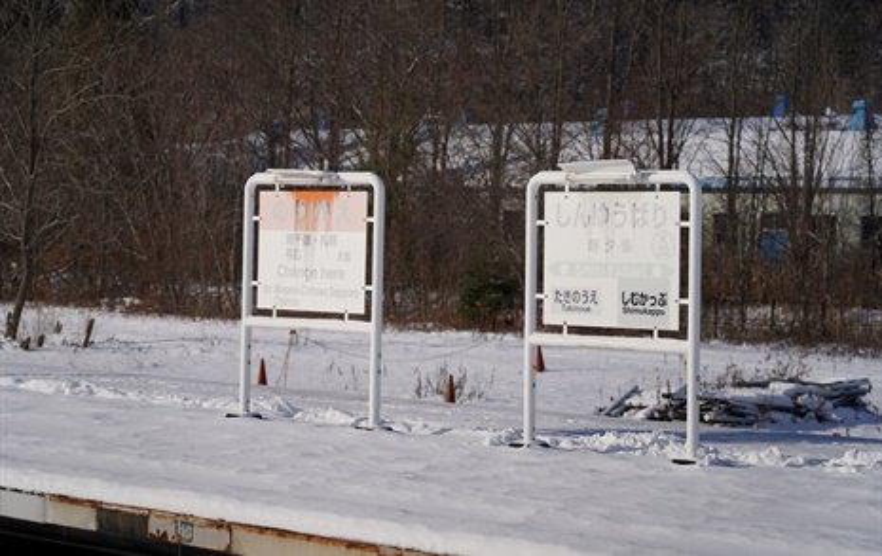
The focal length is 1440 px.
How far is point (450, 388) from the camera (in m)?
18.625
